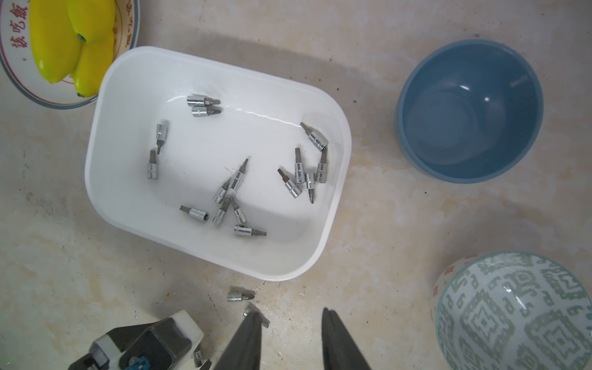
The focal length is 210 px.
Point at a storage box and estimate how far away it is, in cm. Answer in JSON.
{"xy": [198, 150], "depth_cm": 25.8}
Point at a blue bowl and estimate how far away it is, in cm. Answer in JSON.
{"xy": [518, 96], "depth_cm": 18.5}
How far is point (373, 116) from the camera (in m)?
0.232
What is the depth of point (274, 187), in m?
0.248
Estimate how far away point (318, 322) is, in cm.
24.7
